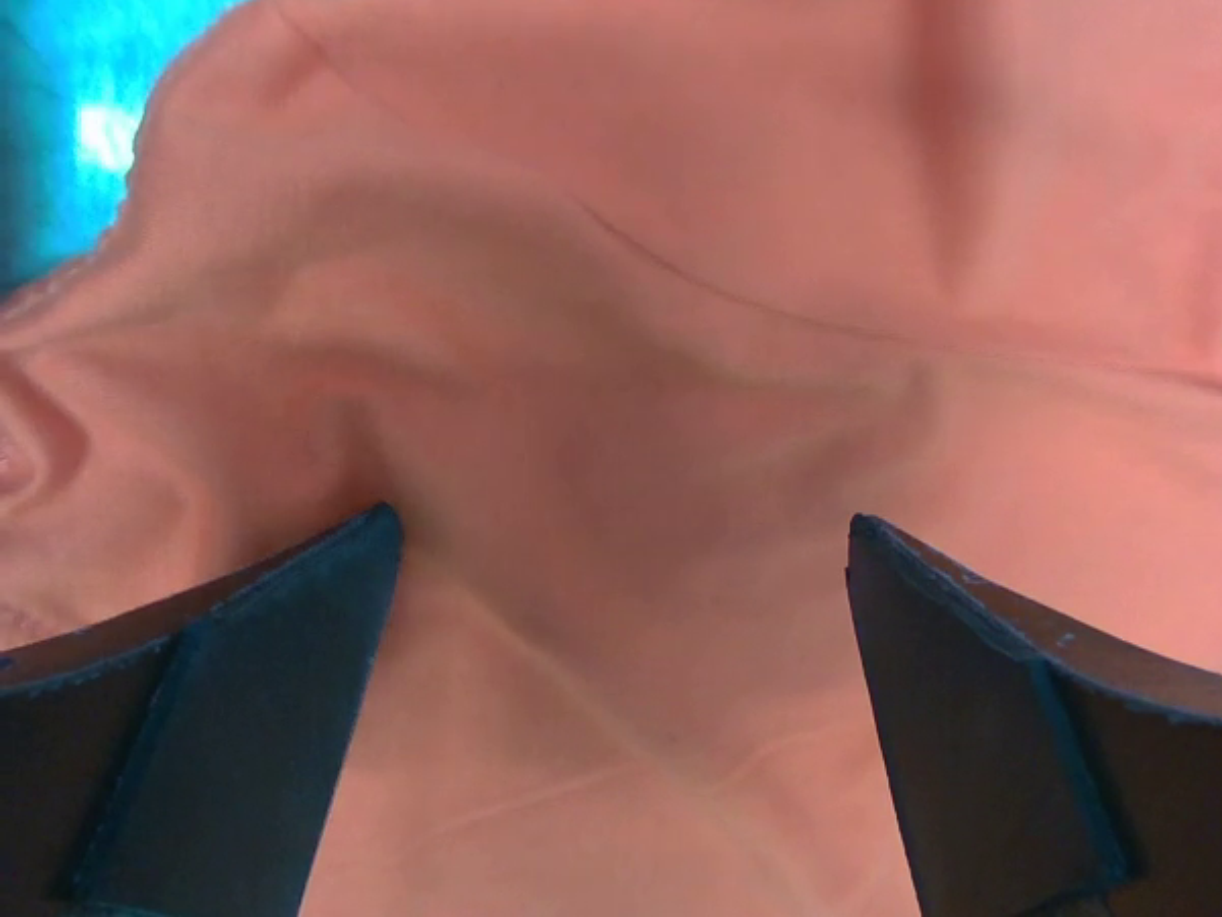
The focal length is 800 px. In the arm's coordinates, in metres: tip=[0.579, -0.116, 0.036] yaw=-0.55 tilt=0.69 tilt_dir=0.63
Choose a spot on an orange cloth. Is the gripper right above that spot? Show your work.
Orange cloth: pixel (639, 261)
Spot straight below the gripper: (597, 503)
Offset right in the picture ≈ 0.007 m
Offset up in the picture ≈ 0.049 m
Picture right, in the arm's axes = (cos(yaw), sin(yaw)) = (cos(-0.55), sin(-0.55)) = (0.853, -0.523)
Picture up, in the arm's axes = (-sin(yaw), cos(yaw)) = (0.523, 0.853)
Move = offset right × picture right + offset up × picture up = 0.007 × (0.853, -0.523) + 0.049 × (0.523, 0.853) = (0.032, 0.038) m
New position = tip + move = (0.579, -0.116) + (0.032, 0.038) = (0.611, -0.078) m
Length of the move = √(0.032² + 0.038²) = 0.050 m
Lined up (within 0.02 m)? 0.050 ≥ 0.02, so no
